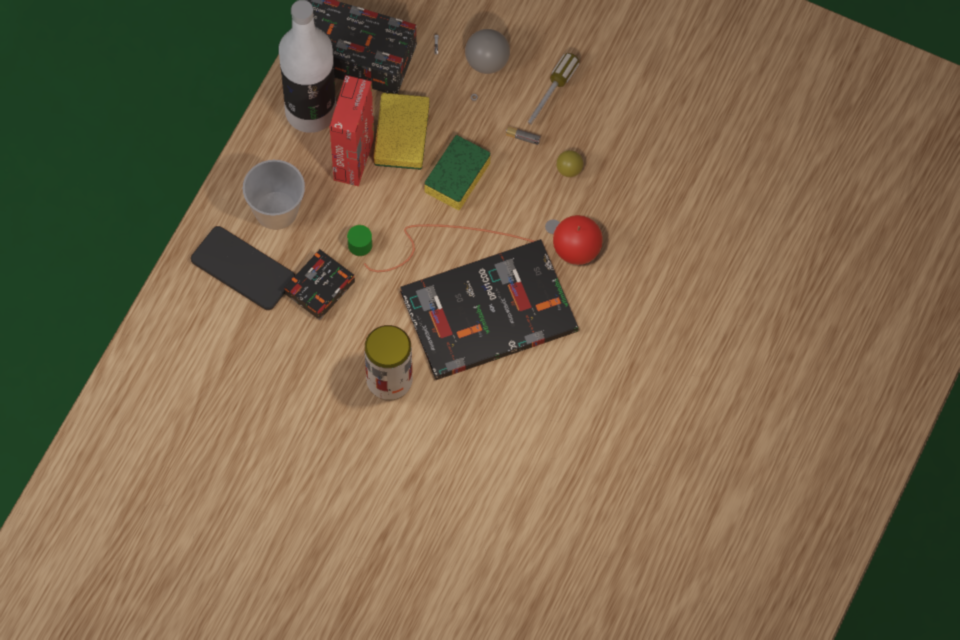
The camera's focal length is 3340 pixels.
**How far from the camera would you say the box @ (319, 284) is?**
4.79 m.

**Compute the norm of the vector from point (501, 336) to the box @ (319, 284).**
0.27 m.

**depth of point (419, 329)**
4.77 m.

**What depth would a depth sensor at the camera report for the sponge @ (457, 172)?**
4.85 m.

